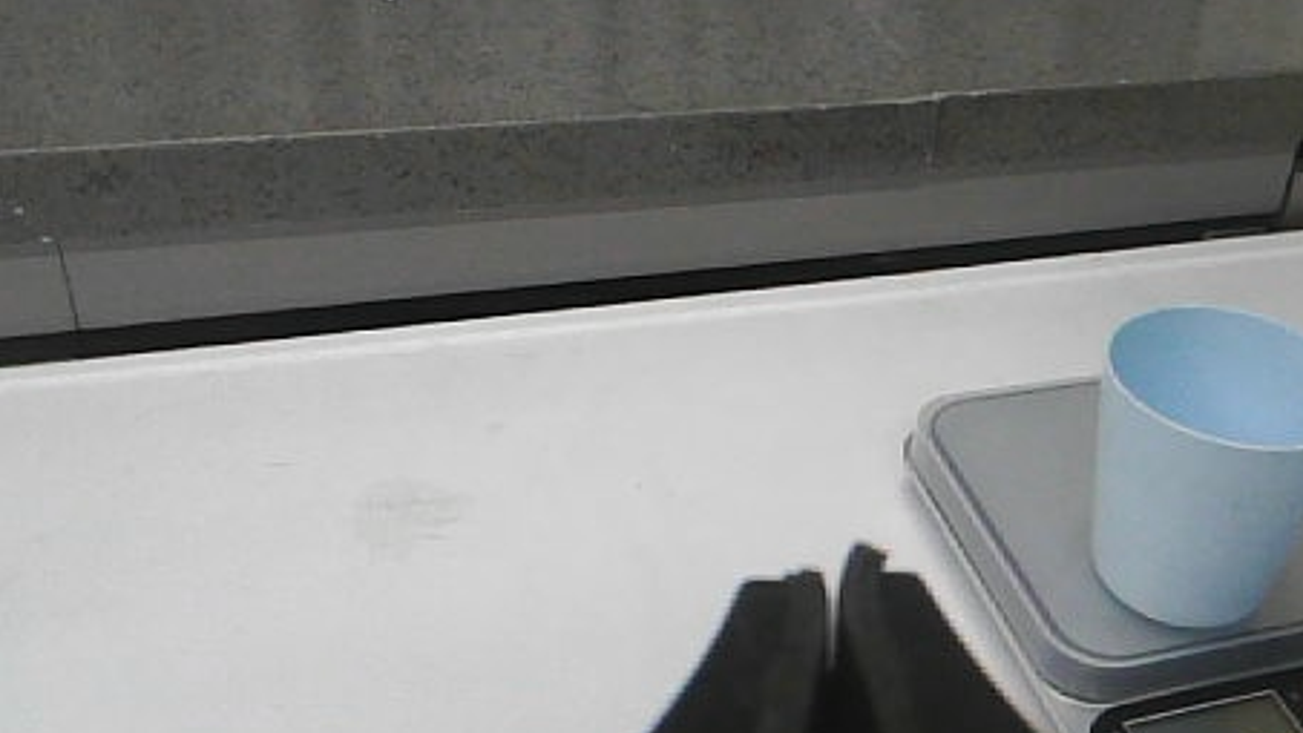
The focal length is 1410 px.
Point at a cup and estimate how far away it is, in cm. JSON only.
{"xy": [1223, 406], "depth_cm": 46.4}
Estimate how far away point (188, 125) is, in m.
0.569
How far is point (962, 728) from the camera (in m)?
0.092
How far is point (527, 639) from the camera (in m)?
0.480
